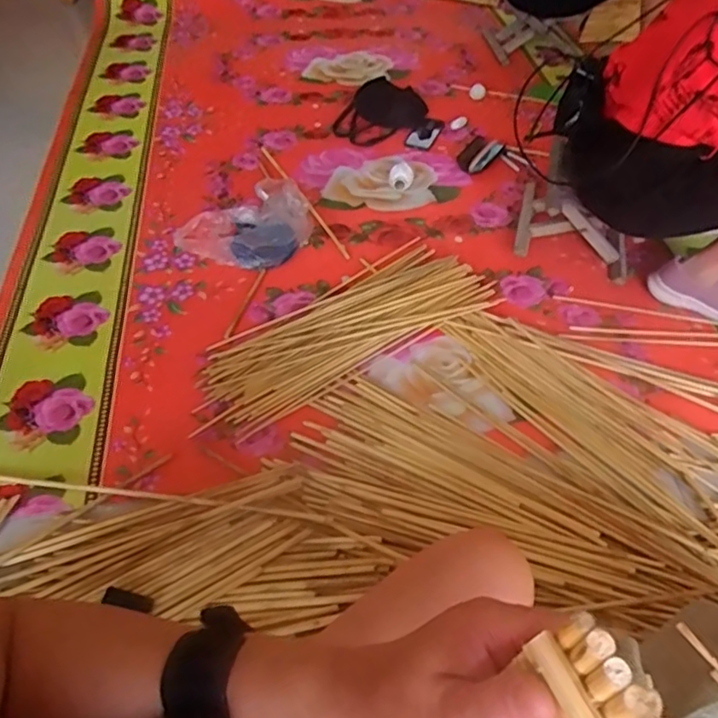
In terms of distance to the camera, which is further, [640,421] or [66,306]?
[66,306]

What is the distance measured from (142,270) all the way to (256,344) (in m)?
0.357

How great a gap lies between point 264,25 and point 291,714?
2.344 meters

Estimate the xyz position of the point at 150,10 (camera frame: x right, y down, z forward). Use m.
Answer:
(-0.748, -1.250, 2.187)

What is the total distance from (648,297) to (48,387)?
1.279 metres

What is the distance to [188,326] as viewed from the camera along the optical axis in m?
1.300

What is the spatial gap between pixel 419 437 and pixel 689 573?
0.467m

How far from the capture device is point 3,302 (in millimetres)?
1239

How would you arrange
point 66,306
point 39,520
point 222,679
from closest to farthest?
point 222,679
point 39,520
point 66,306

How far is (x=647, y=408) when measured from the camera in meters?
1.171

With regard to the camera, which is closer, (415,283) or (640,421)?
(640,421)

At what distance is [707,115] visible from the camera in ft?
3.447

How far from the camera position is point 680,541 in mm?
968

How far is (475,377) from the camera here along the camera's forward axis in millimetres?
1215

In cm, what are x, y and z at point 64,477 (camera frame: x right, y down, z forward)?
(-49.7, 19.9, 102.9)

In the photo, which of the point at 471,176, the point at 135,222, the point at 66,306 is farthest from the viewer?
the point at 471,176

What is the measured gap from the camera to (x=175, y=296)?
1347mm

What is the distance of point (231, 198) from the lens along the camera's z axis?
1.580 metres

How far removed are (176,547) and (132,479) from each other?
0.163 metres

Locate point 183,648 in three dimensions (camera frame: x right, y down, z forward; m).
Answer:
(-0.091, 0.150, 0.316)

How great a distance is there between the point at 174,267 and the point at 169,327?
7.47 inches

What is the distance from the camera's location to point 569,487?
103.0 centimetres

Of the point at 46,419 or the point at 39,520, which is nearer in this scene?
the point at 39,520
